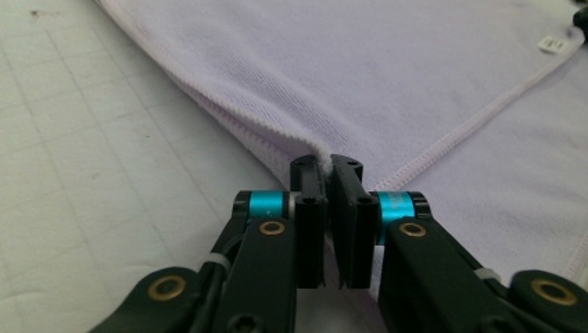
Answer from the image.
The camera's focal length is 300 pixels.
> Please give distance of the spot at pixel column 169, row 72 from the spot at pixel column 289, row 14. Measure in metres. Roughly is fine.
0.10
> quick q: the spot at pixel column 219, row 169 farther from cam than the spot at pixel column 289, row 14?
No.
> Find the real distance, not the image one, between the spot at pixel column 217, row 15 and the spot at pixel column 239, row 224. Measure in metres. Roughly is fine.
0.15
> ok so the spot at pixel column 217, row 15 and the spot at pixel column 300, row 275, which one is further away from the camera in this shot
spot at pixel column 217, row 15
